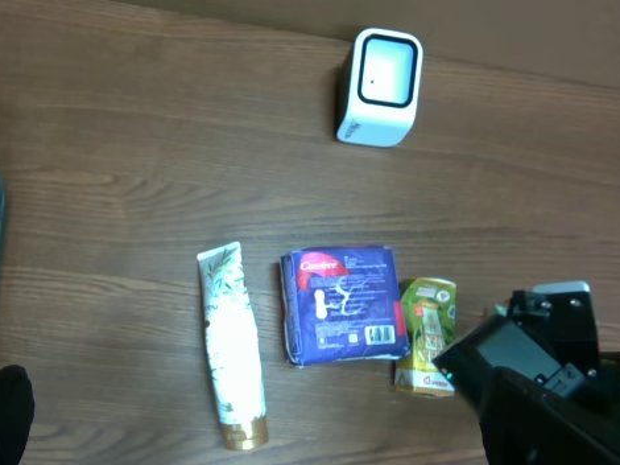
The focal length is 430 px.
(1) Does reaching the small yellow-green sachet mean moving the hand left or right?
Solution: Right.
(2) How much farther forward along the approach axis is the small yellow-green sachet than the fingertips?
Solution: Roughly 320 millimeters.
